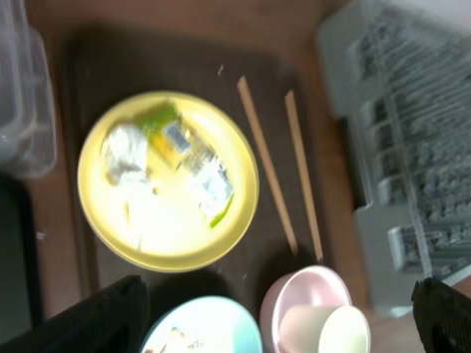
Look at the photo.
Prompt: If someone looks at this photo as it is, which side, left or right, should they search for the white cup?
Response: right

Prompt: Which way should the wrist camera pan, left or right, to bring the white cup to the middle of the image?
Response: right

